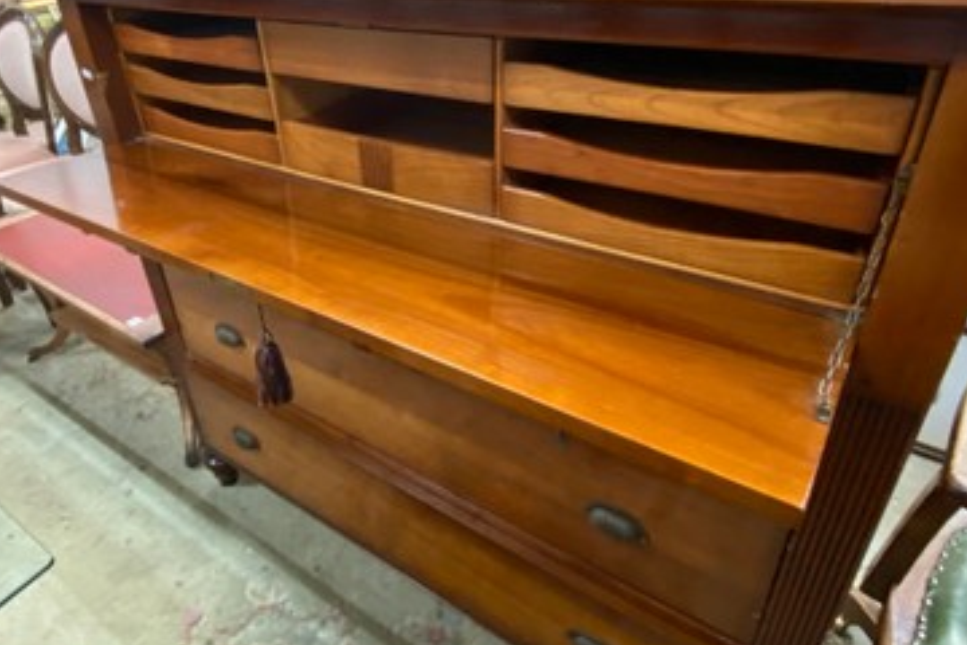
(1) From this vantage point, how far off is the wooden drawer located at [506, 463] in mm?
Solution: Roughly 1119mm.
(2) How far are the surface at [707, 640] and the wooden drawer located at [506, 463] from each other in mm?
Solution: Roughly 327mm.
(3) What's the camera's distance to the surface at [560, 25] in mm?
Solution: Roughly 900mm.
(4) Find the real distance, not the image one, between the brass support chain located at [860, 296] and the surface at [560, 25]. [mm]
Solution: Roughly 429mm.
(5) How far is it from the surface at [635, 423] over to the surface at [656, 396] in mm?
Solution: Roughly 49mm.
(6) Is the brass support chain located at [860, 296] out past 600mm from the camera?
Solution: Yes.
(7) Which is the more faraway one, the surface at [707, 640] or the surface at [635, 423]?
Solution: The surface at [707, 640].
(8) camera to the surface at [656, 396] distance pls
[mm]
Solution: Roughly 859mm.
